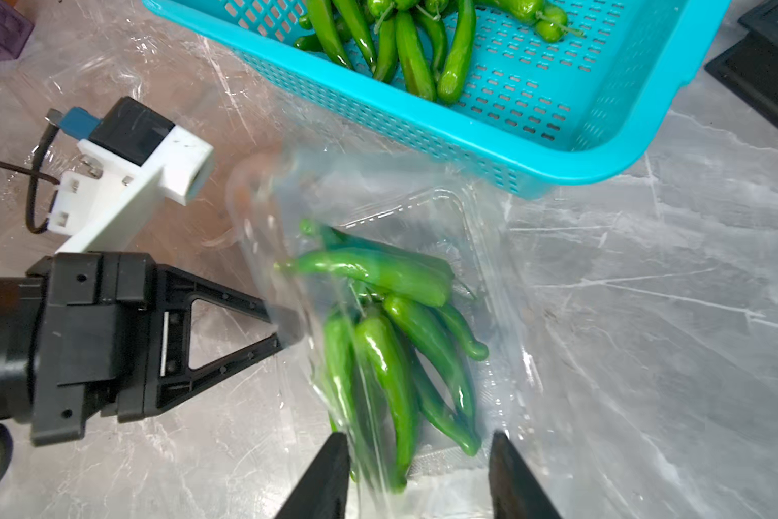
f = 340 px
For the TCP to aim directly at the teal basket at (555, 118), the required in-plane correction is 4.1 inches right and 2.3 inches up.
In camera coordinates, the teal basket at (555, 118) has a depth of 10.4 inches.
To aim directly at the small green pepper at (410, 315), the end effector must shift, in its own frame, down.
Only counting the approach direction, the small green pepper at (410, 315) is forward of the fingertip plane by 3.6 inches.
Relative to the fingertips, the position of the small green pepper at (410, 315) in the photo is higher.
